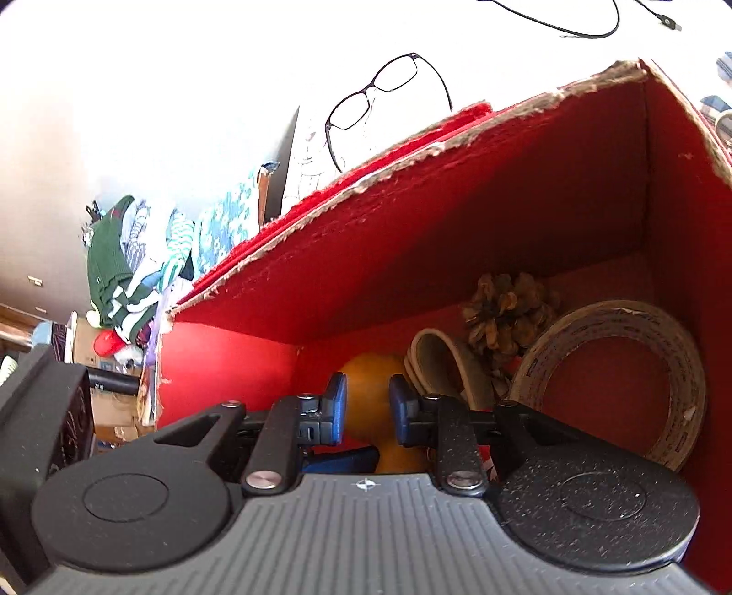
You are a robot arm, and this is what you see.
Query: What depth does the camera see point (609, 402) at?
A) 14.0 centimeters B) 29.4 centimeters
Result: A) 14.0 centimeters
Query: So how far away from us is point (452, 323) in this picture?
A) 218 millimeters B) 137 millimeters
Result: A) 218 millimeters
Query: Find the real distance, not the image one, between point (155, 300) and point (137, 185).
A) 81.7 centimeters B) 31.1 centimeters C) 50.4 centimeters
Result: B) 31.1 centimeters
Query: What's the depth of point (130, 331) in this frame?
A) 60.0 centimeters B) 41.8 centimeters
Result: A) 60.0 centimeters
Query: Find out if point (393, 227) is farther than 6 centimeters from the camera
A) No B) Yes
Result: B) Yes
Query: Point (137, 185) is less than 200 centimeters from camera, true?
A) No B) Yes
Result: B) Yes
